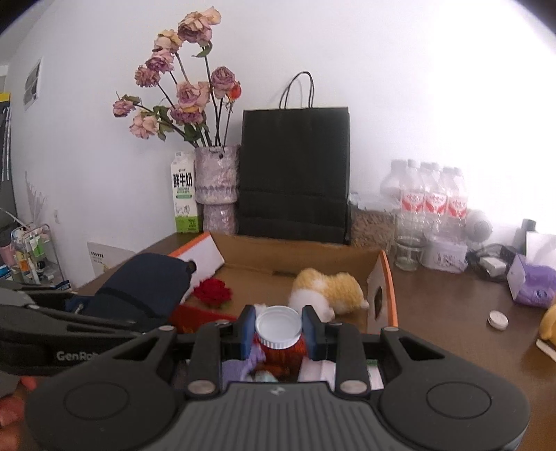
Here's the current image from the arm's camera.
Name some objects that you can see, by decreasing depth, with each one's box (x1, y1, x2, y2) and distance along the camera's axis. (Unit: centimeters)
1. milk carton: [171, 152, 199, 232], 70.9 cm
2. flower vase: [195, 146, 238, 205], 59.9 cm
3. clear plastic bottle: [380, 160, 407, 201], 59.6 cm
4. black paper bag: [238, 72, 350, 242], 55.4 cm
5. clear plastic bottle: [400, 159, 424, 214], 55.0 cm
6. dried pink flower: [113, 100, 135, 117], 52.5 cm
7. dried pink flower: [130, 112, 159, 139], 50.5 cm
8. cardboard box: [170, 233, 398, 333], 49.8 cm
9. dried pink flower: [170, 107, 204, 125], 49.1 cm
10. dried pink flower: [135, 66, 161, 87], 46.8 cm
11. dried pink flower: [211, 66, 236, 99], 45.2 cm
12. dried pink flower: [145, 49, 174, 73], 39.2 cm
13. red rose: [193, 278, 232, 308], 37.9 cm
14. plush toy: [288, 268, 369, 322], 34.4 cm

